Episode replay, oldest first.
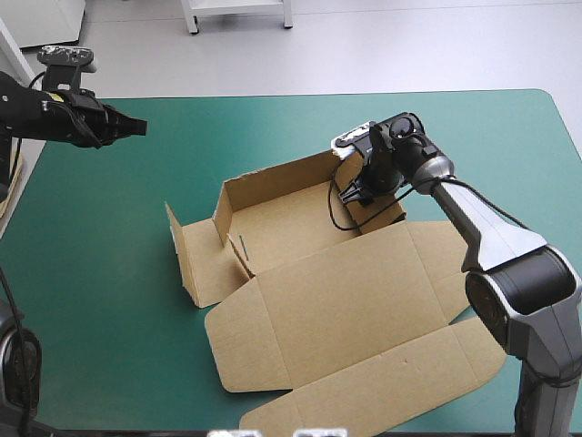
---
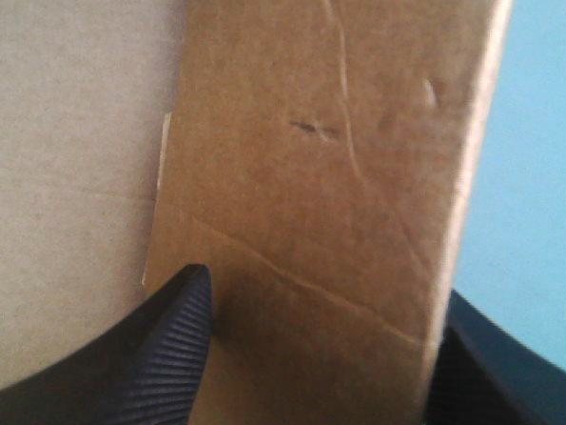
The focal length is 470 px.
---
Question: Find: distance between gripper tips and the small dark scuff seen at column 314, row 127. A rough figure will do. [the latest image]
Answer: Something like 5 centimeters.

